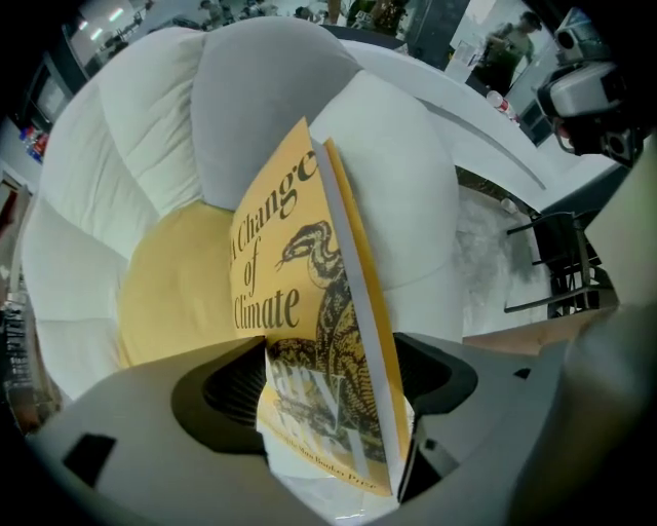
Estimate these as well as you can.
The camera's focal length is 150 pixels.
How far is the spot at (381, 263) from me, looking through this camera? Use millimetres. It's about 115mm away.
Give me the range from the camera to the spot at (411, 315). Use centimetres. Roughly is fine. Looks like 11cm.
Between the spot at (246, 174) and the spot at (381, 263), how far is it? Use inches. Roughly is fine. It's about 8in.
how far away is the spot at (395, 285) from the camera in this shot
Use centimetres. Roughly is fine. I'd say 11cm.
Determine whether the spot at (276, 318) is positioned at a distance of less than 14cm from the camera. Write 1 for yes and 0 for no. 1
